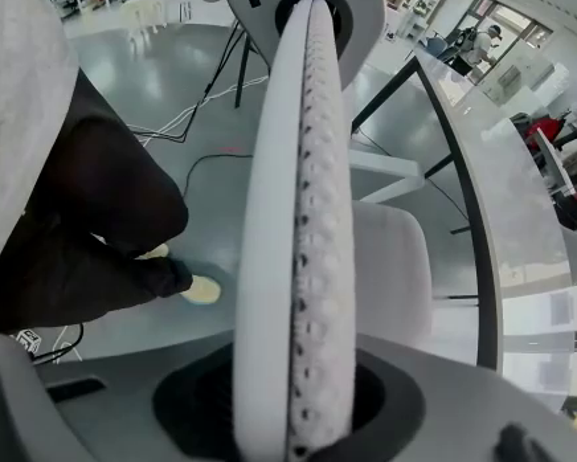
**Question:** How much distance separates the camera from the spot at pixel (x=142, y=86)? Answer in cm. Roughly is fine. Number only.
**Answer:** 103

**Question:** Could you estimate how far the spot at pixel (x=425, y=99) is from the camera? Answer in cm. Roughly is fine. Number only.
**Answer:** 182

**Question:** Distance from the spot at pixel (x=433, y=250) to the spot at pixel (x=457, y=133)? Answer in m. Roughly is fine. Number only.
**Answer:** 1.01

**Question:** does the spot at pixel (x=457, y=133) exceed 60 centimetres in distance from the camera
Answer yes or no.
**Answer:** No.

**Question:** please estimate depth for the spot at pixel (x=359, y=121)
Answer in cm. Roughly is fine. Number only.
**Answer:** 82

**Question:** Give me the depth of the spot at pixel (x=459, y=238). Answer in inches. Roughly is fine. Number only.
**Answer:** 45

